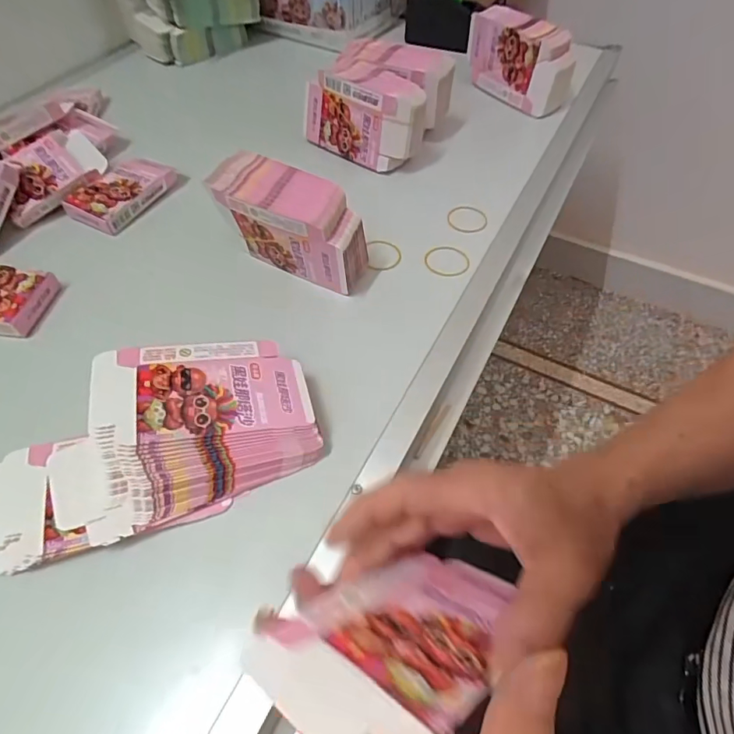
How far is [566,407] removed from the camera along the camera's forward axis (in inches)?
48.18

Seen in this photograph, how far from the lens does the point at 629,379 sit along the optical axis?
1.301 meters

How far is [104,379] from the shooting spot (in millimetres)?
338

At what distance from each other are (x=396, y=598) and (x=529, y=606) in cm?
6.6

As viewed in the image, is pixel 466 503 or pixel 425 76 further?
pixel 425 76

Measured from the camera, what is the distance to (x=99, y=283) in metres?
0.526

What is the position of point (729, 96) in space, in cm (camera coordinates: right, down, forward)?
(87.3, -65.1, 115.9)

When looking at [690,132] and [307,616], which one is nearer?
[307,616]

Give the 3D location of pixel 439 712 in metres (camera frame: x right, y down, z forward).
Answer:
(0.027, 0.130, 0.182)

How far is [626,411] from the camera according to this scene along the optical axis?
4.011ft

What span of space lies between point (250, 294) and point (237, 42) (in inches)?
23.31

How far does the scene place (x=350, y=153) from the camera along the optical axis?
1.959ft

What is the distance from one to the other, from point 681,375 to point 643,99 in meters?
0.706

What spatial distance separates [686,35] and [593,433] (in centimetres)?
87.6

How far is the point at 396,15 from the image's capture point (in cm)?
95.2

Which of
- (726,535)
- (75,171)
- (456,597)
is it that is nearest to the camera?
(456,597)

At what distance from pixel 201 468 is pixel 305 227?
21.2 cm

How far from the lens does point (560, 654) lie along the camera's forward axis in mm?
171

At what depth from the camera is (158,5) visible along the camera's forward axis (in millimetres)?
711

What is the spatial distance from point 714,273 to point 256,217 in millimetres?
1563

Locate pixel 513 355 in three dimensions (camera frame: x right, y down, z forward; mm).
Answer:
(405, -31, 1329)

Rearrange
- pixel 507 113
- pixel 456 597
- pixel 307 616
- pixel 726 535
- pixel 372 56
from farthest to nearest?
pixel 507 113 → pixel 372 56 → pixel 726 535 → pixel 456 597 → pixel 307 616
